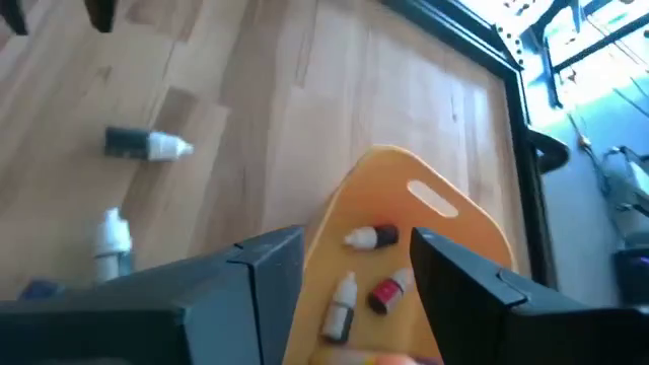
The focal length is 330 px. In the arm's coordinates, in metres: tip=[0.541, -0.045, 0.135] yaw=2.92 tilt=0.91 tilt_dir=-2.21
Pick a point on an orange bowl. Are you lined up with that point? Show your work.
Orange bowl: at (407, 193)
Going straight down, the gripper lands at: (251, 291)
Offset right in the image ≈ 0.093 m
Offset up in the image ≈ 0.069 m
Image right, in the arm's axes = (cos(yaw), sin(yaw)) = (cos(2.92), sin(2.92)) = (-0.976, 0.220)
Image up, in the arm's axes = (-sin(yaw), cos(yaw)) = (-0.220, -0.976)
Move = offset right × image right + offset up × image up = 0.093 × (-0.976, 0.220) + 0.069 × (-0.220, -0.976) = (-0.106, -0.047) m
New position = tip + move = (0.541, -0.045) + (-0.106, -0.047) = (0.435, -0.092) m
Length of the move = √((-0.106)² + (-0.047)²) = 0.116 m
Lined up (within 0.02 m)? 0.116 ≥ 0.02, so no
